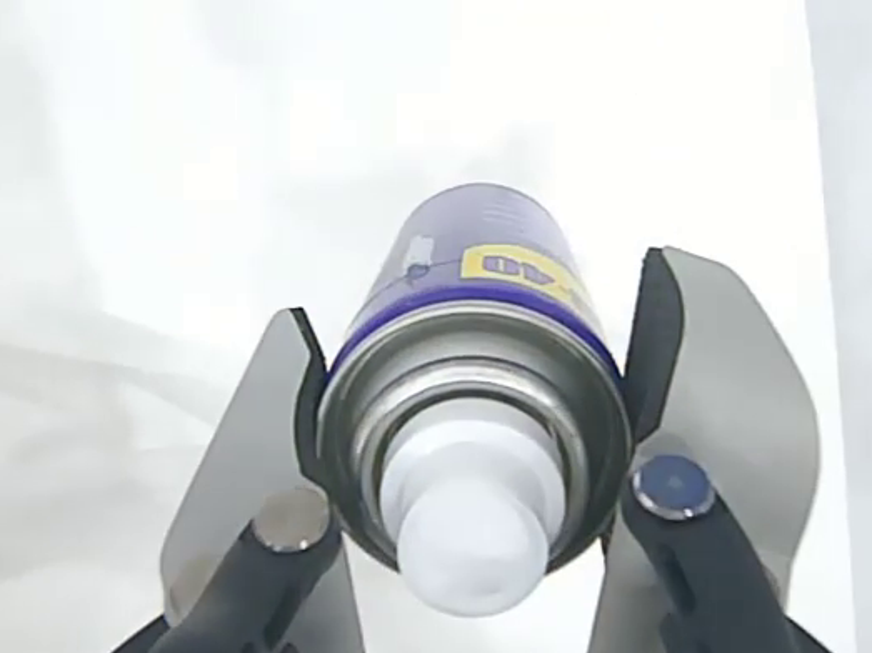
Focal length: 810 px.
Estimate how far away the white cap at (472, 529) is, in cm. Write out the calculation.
Physical span ≈ 2.2 cm
Opposite edges: (472, 398), (472, 615)
Apparent span = 615 − 398 = 217 px
Depth = focal length × physical span / apparent span = 810 × 2.2 / 217 = 8.2 cm
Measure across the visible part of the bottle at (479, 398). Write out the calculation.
Physical span ≈ 3.5 cm
Opposite edges: (321, 462), (606, 347)
Apparent span = √((606 − 321)² + (462 − 347)²) = 307 px
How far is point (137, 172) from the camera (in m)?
0.234
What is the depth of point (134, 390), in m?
0.247
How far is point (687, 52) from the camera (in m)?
0.227
